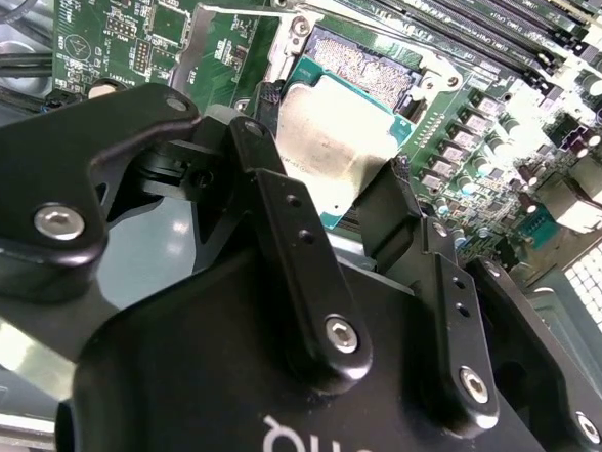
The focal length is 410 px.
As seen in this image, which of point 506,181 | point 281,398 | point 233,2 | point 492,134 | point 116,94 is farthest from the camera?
point 506,181

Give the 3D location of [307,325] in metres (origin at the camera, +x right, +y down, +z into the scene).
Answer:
(0.001, 0.016, 0.067)

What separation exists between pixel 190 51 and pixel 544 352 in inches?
7.38

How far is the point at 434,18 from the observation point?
18.2 cm

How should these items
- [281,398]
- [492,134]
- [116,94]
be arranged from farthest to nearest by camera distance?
[492,134]
[116,94]
[281,398]

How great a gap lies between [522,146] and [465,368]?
191 millimetres

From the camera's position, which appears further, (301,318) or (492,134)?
(492,134)

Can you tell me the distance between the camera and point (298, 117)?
144 mm

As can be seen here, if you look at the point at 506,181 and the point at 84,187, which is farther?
the point at 506,181

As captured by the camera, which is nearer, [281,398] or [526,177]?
[281,398]

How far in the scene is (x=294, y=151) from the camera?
0.146 metres

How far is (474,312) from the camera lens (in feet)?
0.312

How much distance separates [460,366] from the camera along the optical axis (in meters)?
0.078

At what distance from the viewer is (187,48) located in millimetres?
193

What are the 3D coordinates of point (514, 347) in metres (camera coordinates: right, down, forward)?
(0.057, 0.033, 0.108)

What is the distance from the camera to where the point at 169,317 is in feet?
0.213

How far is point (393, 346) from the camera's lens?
0.082 metres

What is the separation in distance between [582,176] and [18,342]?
0.264 metres

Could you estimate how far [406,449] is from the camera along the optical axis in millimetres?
66

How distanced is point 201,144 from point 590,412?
118 millimetres

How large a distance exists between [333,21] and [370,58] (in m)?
0.025

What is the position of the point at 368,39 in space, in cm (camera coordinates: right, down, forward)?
(3.1, -8.7, 18.8)
